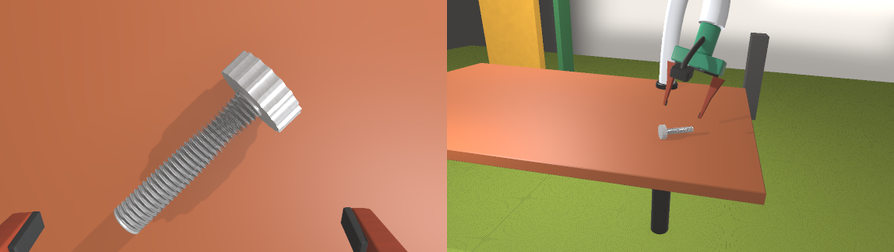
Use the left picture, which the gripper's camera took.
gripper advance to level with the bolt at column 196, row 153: 48 mm
